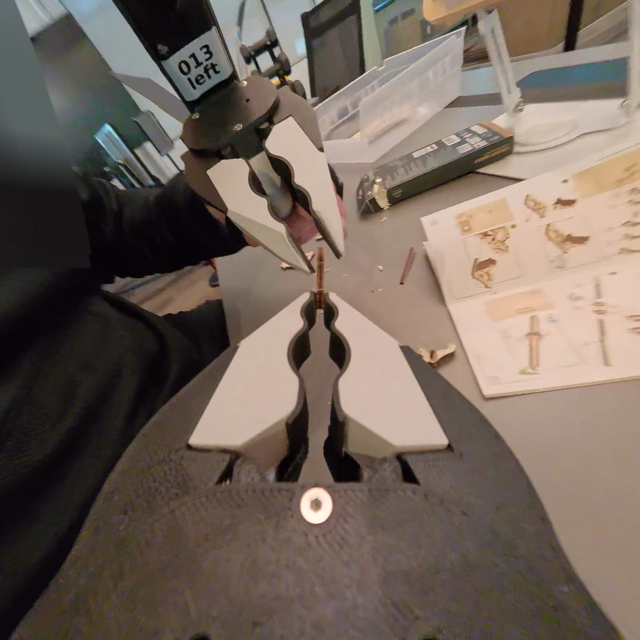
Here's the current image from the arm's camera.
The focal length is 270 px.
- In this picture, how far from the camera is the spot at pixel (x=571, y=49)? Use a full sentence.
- The camera sees the spot at pixel (x=571, y=49) at a depth of 127.1 cm.
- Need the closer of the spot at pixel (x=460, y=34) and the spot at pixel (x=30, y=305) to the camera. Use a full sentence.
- From the camera's viewpoint, the closer of the spot at pixel (x=460, y=34) and the spot at pixel (x=30, y=305) is the spot at pixel (x=30, y=305).
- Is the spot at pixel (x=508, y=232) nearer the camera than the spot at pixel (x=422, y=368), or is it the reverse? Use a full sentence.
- In the depth comparison of the spot at pixel (x=508, y=232) and the spot at pixel (x=422, y=368), the closer one is the spot at pixel (x=422, y=368).
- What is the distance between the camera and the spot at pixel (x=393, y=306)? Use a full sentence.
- Along the camera's viewing axis, the spot at pixel (x=393, y=306) is 26.4 cm out.
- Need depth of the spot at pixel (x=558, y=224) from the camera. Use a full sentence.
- Looking through the camera, the spot at pixel (x=558, y=224) is about 21.2 cm away.
